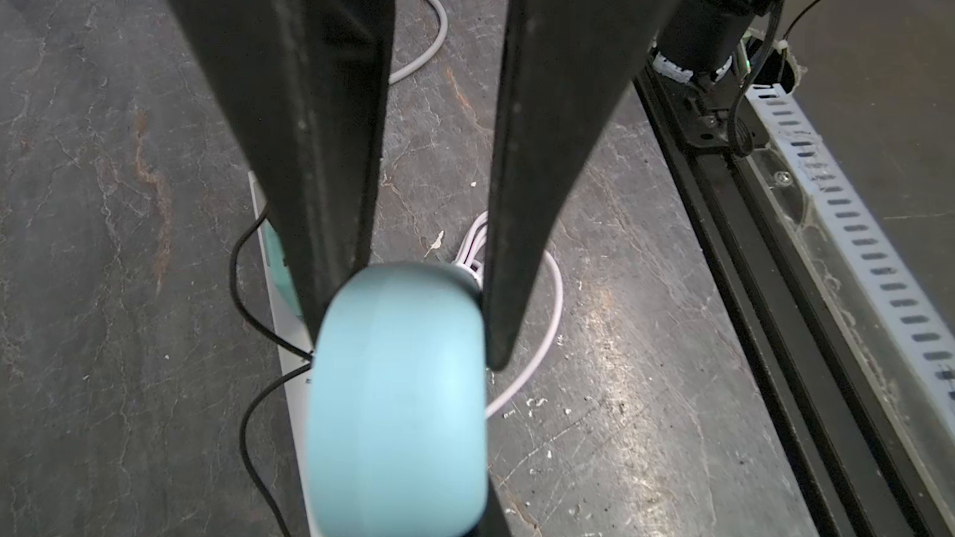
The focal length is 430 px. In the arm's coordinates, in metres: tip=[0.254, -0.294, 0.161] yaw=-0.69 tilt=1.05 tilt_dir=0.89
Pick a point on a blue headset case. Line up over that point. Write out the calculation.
Blue headset case: pixel (398, 425)
Where the gripper would land: (449, 477)
Gap right in the image ≈ -0.007 m
Gap up in the image ≈ 0.004 m
Image right, in the arm's axes = (cos(yaw), sin(yaw)) = (cos(-0.69), sin(-0.69)) = (0.771, -0.637)
Image up, in the arm's axes = (-sin(yaw), cos(yaw)) = (0.637, 0.771)
Move = gap right × image right + gap up × image up = -0.007 × (0.771, -0.637) + 0.004 × (0.637, 0.771) = (-0.003, 0.008) m
Goal = tip + move = (0.254, -0.294) + (-0.003, 0.008) = (0.251, -0.286) m
Length of the move = √((-0.003)² + 0.008²) = 0.009 m
Lined up before the move (within 0.02 m)? 0.009 < 0.02, so yes
